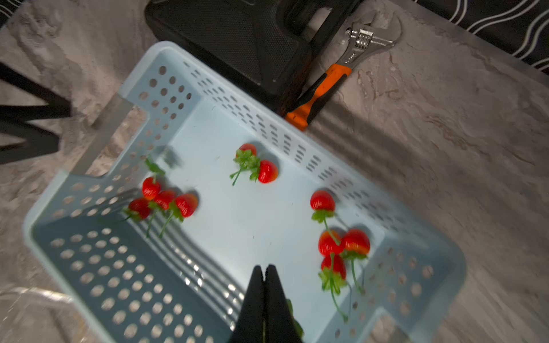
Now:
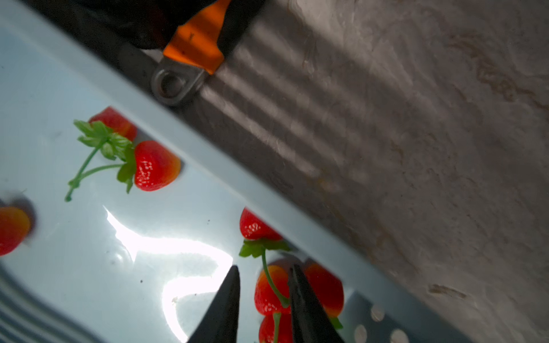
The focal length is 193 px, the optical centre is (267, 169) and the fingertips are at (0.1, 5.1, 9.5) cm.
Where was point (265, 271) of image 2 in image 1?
[326, 229]
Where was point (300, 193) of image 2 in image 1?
[346, 187]
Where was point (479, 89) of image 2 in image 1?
[446, 143]
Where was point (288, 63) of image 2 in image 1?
[339, 128]
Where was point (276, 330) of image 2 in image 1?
[332, 262]
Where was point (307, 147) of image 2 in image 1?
[350, 170]
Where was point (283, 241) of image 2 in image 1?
[337, 214]
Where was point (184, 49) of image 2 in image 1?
[290, 122]
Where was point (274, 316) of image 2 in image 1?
[330, 254]
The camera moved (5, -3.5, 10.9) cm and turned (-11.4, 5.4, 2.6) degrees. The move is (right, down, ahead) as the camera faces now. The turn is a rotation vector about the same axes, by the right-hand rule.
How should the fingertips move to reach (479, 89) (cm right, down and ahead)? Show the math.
Match in image 1: (446, 143)
Lens distortion: small
Corrected for the turn = (446, 143) rotated by (11.4, -5.4, -2.6) degrees = (420, 98)
Shift in x = 420 − 479 = -59 px
Pixels from centre = 420 − 267 = 153 px
Depth = (focal length × move right − pixels from centre × move ahead) / shift = (193 × 5 − 153 × 10.9) / (-59) = (965 − 1667.7) / (-59) = -702.7 / (-59) = 11.9 cm
Right of the camera ≈ 13.2 cm
Down from the camera ≈ -4.6 cm
Offset = (right, down, depth) − fingertips = (13.2, -4.6, 11.9) − (0.1, 5.1, 9.5) = (13.1, -9.7, 2.4) cm
Is that point where the fingertips would close? no
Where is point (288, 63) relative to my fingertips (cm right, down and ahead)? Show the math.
Match in image 1: (339, 128)
Lens distortion: small
Corrected for the turn = (339, 128) rotated by (11.4, -5.4, -2.6) degrees = (320, 84)
Shift in x = 320 − 288 = 32 px
Pixels from centre = 320 − 267 = 53 px
Depth = (focal length × move right − pixels from centre × move ahead) / shift = (193 × 5 − 53 × 10.9) / 32 = (965 − 577.7) / 32 = 387.3 / 32 = 12.1 cm
Right of the camera ≈ 1.3 cm
Down from the camera ≈ -6.2 cm
Offset = (right, down, depth) − fingertips = (1.3, -6.2, 12.1) − (0.1, 5.1, 9.5) = (1.2, -11.3, 2.6) cm
Is that point where the fingertips would close? no
